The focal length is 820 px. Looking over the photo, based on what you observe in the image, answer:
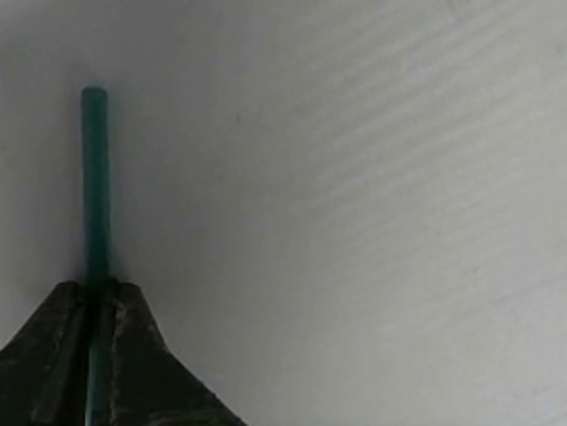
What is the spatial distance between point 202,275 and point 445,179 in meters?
0.044

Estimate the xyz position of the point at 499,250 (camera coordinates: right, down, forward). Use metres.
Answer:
(0.037, 0.007, 0.153)

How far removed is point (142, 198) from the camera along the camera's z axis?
0.443 ft

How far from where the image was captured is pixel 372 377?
0.542ft

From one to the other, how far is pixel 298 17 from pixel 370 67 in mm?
14

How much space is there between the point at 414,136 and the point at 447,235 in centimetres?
2.2

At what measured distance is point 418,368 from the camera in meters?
0.166

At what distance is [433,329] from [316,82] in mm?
57

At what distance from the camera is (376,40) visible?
0.128 m

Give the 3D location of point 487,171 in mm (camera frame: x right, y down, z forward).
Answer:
(33, -7, 144)

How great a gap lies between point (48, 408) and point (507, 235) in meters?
0.094

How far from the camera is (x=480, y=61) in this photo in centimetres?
13.3

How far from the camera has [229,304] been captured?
0.150 metres

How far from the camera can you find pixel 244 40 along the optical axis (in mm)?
124

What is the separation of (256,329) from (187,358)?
0.014m

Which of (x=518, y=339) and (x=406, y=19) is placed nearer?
(x=406, y=19)

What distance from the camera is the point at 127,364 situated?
99mm

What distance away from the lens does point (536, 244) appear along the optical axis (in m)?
0.154

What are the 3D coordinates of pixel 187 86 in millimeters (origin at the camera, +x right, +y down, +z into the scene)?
(-15, -20, 126)
